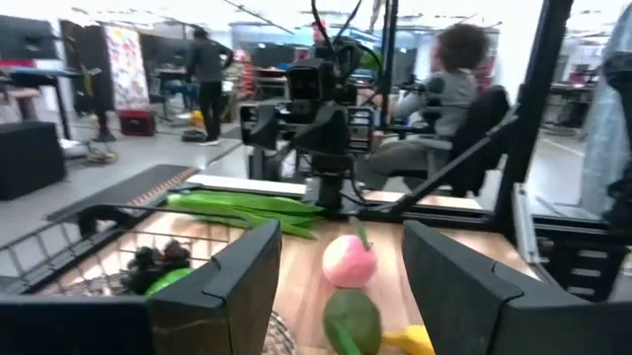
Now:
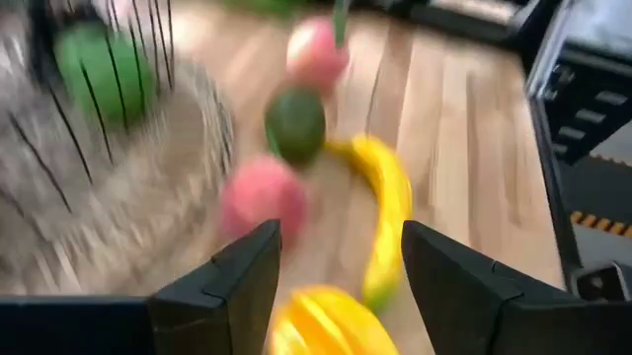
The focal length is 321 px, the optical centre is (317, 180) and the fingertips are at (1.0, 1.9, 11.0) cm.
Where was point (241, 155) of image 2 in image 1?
out of view
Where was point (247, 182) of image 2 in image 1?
out of view
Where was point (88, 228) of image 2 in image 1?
out of view
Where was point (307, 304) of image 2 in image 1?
out of view
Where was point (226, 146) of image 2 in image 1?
[288, 351]
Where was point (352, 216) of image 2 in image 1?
out of view
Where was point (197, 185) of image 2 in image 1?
out of view
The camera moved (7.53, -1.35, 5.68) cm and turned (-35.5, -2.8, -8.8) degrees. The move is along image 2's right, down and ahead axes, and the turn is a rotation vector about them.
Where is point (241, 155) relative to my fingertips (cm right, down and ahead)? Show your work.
In image 1: out of view, so can't triangulate
Depth by eye ≈ 34.5 cm
Right of the camera = (x - centre x) × depth / focal length = (241 - 317) × 34.5 / 321 = -8.2 cm
Down from the camera = (y - centre y) × depth / focal length = (155 - 180) × 34.5 / 321 = -2.7 cm
From the fingertips = (right, down, depth) - fingertips = (-8.2, -2.7, 34.5) - (1.0, 1.9, 11.0) = (-9.2, -4.6, 23.5) cm
If I closed now, would that point be between the fingertips? no
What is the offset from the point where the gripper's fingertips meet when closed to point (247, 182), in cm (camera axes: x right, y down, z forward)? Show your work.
In image 1: out of view, so can't triangulate
Depth by eye ≈ 24.6 cm
Right of the camera = (x - centre x) × depth / focal length = (247 - 317) × 24.6 / 321 = -5.4 cm
Down from the camera = (y - centre y) × depth / focal length = (182 - 180) × 24.6 / 321 = 0.2 cm
From the fingertips = (right, down, depth) - fingertips = (-5.4, 0.2, 24.6) - (1.0, 1.9, 11.0) = (-6.4, -1.7, 13.6) cm
If I closed now, would that point be between the fingertips? no
